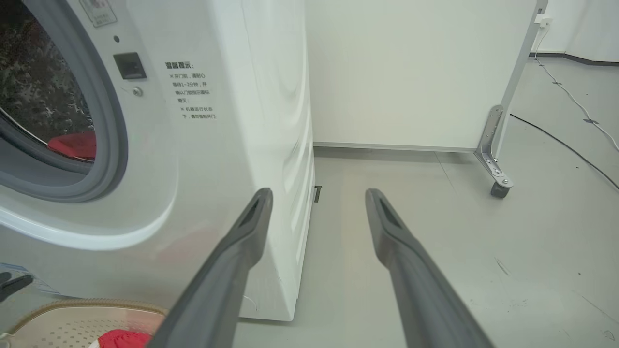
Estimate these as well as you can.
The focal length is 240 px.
Prompt: ok so point (441,222) and point (97,311), which one is further away from the camera in this shot
1) point (97,311)
2) point (441,222)
Response: 2

Prompt: In three-dimensional space, how far apart are point (338,311) and point (559,137)?
1) 641 millimetres
2) 341 millimetres
3) 1207 millimetres
Response: 3

Prompt: Pick the nearer of point (396,267) and point (559,137).
1) point (559,137)
2) point (396,267)
Response: 2

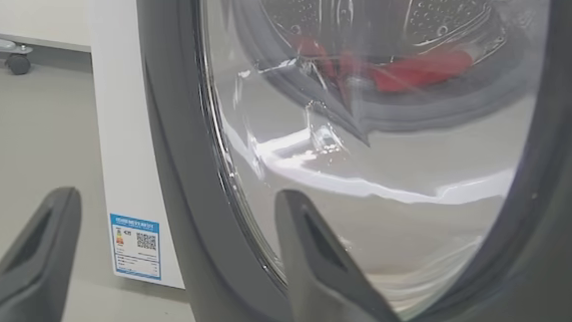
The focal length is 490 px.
Prompt: ok so point (49,16) and point (19,169), which one is further away from the camera in this shot
1) point (49,16)
2) point (19,169)
Response: 1

Prompt: In three-dimensional space, how far apart are point (86,318) and point (19,169)?
1) 1371 millimetres
2) 166 millimetres
3) 335 millimetres
4) 678 millimetres
Response: 3

